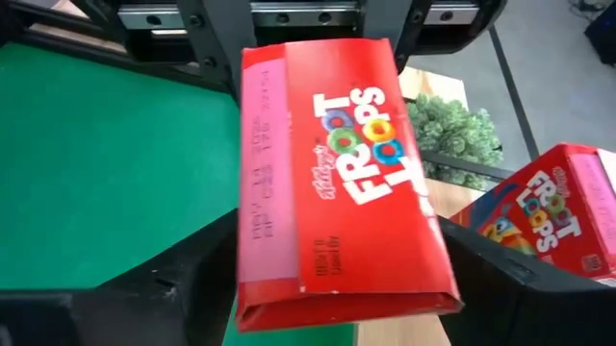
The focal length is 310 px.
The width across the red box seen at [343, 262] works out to 0.04 metres.
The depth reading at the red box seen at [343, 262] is 0.06 metres.
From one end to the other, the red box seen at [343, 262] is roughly 0.07 metres.
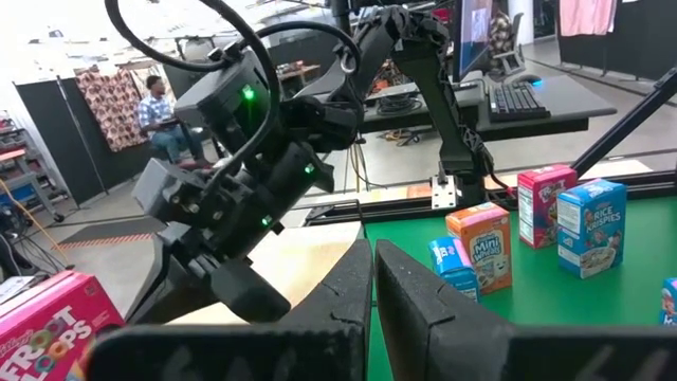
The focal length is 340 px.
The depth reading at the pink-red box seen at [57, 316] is 0.23 metres.
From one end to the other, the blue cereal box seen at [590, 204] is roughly 0.13 metres.
